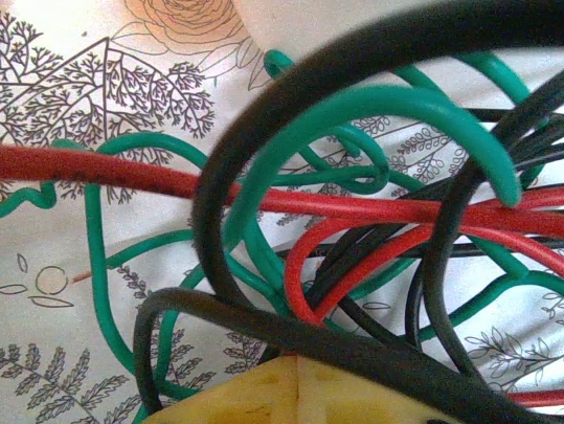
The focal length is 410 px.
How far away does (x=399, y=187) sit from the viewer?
4.35 inches

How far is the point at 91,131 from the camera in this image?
109 mm

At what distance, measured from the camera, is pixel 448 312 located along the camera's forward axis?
0.104 meters

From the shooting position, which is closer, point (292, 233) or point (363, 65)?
point (363, 65)

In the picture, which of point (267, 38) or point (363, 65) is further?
point (267, 38)

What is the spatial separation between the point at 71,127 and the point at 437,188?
95 mm

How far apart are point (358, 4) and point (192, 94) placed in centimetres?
5.5

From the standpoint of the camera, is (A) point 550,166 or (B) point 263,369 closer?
(B) point 263,369

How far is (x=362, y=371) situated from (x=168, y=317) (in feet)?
0.201

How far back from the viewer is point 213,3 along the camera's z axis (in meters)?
0.121

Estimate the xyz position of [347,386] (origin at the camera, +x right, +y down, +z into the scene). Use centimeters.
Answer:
(1.2, 3.2, 7.2)

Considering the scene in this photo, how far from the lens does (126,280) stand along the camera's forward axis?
3.95 inches

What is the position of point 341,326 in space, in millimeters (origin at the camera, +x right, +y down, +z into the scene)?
(15, 29, 101)

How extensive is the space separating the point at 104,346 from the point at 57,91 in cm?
6.8

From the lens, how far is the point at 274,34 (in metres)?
0.098

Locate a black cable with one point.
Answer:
(390,369)

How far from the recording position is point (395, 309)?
0.103 metres

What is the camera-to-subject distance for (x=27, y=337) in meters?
0.096
